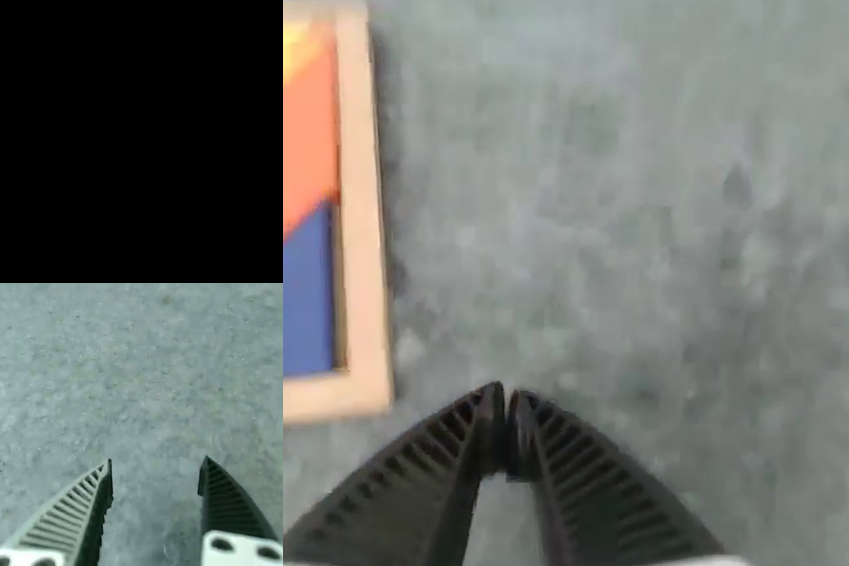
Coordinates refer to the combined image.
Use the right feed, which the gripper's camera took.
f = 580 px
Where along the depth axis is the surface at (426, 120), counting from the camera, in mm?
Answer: 173 mm
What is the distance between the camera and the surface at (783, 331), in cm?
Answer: 16.9 cm
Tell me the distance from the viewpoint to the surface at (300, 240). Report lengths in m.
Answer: 0.151 m
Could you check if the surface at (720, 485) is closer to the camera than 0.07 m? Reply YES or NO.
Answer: NO
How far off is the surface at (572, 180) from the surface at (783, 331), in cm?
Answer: 7.5 cm
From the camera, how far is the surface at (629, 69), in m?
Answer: 0.187 m
